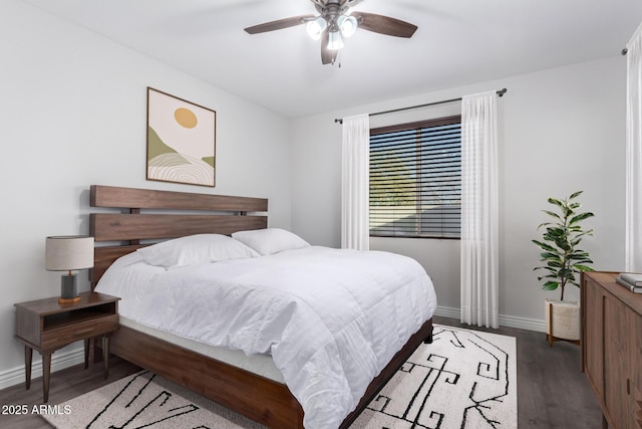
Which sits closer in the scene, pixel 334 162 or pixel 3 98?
pixel 3 98

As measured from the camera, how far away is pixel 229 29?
2.65m

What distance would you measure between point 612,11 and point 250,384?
3.44 metres

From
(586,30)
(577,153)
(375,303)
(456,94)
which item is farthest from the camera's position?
(456,94)

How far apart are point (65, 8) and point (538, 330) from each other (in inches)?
193

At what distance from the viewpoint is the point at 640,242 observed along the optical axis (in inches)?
92.6

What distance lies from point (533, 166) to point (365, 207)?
6.02 ft

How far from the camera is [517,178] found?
3459 millimetres

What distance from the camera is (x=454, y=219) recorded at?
3.84 metres

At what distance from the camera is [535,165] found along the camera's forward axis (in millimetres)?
3375

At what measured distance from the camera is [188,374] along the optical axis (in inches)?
77.0

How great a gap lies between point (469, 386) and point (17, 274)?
3159 millimetres

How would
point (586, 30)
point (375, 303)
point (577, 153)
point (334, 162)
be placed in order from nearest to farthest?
point (375, 303) → point (586, 30) → point (577, 153) → point (334, 162)

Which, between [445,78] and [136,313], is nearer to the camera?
[136,313]

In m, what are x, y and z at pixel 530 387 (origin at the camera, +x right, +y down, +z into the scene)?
(1.39, 1.15, 2.20)

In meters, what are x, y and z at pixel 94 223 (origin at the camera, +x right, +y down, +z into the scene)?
(-1.76, 0.07, 2.58)

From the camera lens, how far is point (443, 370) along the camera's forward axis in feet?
7.98

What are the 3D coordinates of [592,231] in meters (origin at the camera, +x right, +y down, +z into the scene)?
(2.52, 0.16, 3.08)

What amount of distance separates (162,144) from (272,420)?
264 cm

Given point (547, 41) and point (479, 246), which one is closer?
point (547, 41)

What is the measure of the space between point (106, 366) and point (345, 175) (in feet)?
10.2

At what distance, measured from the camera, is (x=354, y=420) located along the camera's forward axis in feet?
5.75

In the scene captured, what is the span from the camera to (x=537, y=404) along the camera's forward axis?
6.57ft
